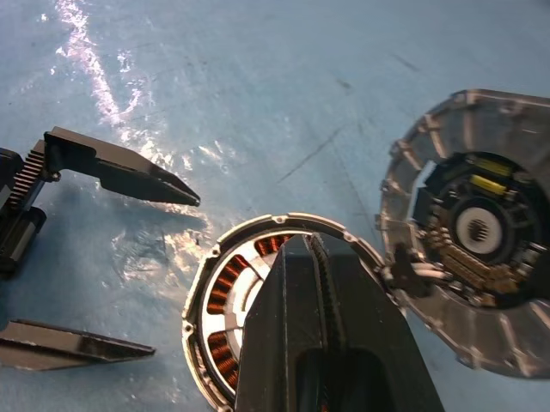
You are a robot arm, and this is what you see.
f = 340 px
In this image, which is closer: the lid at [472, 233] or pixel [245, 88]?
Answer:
lid at [472, 233]
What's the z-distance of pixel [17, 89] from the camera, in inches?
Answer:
8.8
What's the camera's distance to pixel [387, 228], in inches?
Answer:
5.8
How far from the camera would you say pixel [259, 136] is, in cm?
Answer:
22.9
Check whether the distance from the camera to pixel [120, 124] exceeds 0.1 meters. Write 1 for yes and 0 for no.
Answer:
1
